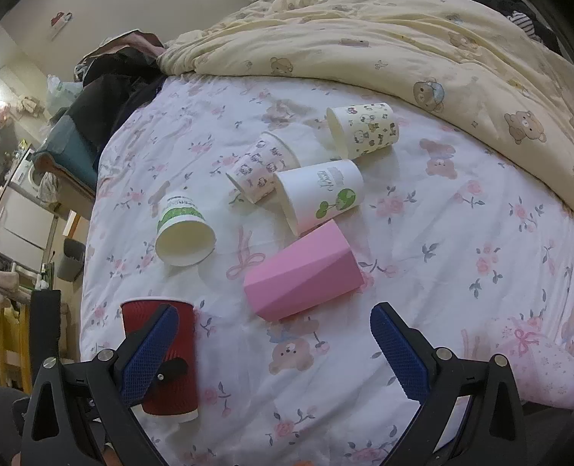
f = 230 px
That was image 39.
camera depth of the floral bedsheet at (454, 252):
19.0 centimetres
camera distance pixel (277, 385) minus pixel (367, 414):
4.0 centimetres
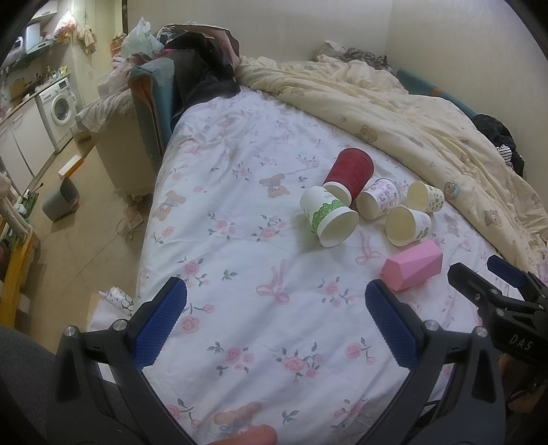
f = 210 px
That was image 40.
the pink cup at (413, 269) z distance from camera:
25.4 centimetres
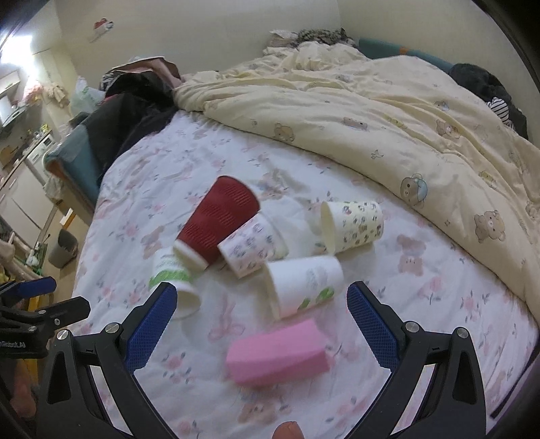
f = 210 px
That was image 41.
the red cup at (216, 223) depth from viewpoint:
28.2 centimetres
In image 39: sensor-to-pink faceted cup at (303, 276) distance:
18.4 centimetres
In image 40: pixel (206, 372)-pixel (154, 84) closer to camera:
pixel (206, 372)
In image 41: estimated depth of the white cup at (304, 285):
20.6 centimetres
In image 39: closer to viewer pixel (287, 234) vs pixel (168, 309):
pixel (168, 309)
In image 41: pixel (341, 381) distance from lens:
17.0 centimetres
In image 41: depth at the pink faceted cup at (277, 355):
16.6 centimetres
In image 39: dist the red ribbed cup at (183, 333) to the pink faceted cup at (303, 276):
13.7 centimetres
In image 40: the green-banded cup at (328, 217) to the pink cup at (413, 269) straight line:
15.1 centimetres
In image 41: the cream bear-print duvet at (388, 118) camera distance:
35.7 centimetres
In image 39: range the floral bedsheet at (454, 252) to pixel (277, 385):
21.5 centimetres
